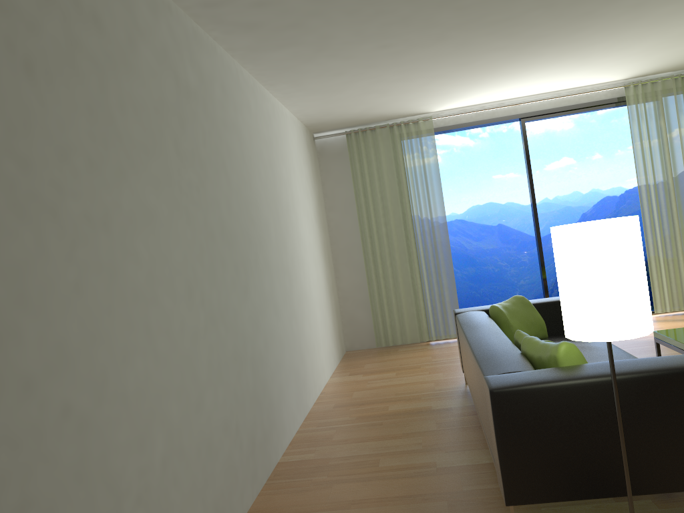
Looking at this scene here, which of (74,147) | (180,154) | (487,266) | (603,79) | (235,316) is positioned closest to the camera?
(74,147)

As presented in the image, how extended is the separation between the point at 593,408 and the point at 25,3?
95.6 inches

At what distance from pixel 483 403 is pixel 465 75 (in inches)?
134

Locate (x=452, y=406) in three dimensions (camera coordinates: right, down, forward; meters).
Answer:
(0.81, 1.10, 4.34)

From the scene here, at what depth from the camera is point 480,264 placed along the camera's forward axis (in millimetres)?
12992

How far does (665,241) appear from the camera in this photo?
258 inches

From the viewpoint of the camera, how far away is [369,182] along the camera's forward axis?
6.93 m

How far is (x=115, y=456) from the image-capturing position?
1.92 meters

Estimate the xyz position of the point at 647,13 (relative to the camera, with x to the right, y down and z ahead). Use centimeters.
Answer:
(223, -177, 432)

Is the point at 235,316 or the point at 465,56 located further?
the point at 465,56

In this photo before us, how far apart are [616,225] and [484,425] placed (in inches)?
59.5

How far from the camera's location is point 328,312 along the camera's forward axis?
6341mm

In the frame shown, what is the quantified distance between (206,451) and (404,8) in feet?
8.89

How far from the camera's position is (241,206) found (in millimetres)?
3692

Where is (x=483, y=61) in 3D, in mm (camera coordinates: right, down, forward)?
(1190, -1633, 4968)

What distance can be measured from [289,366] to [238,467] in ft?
4.48

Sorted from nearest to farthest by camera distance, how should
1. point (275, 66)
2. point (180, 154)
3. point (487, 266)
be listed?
point (180, 154) < point (275, 66) < point (487, 266)

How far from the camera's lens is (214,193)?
323cm

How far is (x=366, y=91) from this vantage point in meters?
5.40

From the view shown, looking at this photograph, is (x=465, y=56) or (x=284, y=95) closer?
(x=465, y=56)

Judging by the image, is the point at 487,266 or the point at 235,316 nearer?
the point at 235,316

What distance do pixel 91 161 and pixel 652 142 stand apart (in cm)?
628

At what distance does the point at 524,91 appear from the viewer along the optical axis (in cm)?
635
